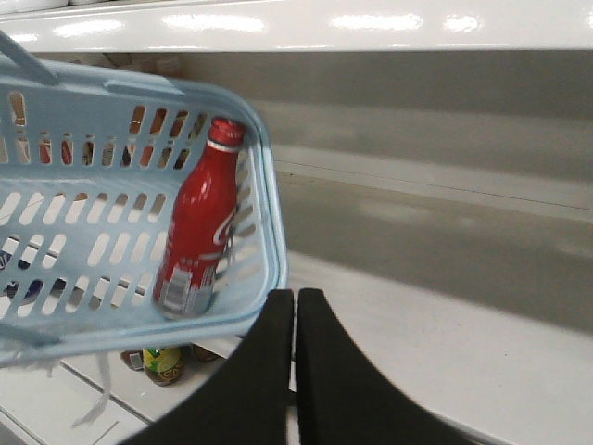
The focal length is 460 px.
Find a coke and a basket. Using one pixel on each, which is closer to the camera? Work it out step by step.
Coke: at (197, 227), depth ≈ 38.8 cm
Basket: at (271, 217), depth ≈ 32.0 cm
Depths: 32.0 < 38.8
Answer: basket
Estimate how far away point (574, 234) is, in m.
0.546
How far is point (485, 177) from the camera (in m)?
0.607
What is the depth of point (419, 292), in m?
0.482
